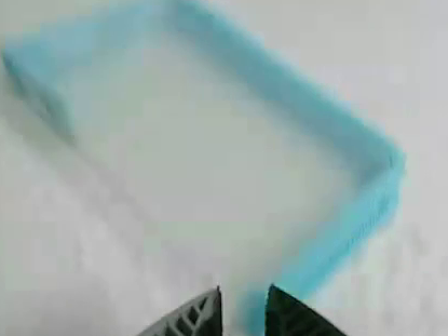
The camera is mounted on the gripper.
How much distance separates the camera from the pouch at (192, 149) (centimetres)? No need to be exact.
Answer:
Roughly 28 centimetres.
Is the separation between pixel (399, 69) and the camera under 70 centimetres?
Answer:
Yes.
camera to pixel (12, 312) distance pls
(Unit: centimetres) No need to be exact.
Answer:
Roughly 22 centimetres.
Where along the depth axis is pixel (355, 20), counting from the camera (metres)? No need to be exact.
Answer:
Roughly 0.36 metres.
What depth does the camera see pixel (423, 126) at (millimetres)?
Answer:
Roughly 290 millimetres.
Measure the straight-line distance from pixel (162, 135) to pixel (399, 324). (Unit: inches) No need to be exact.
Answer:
Roughly 6 inches.
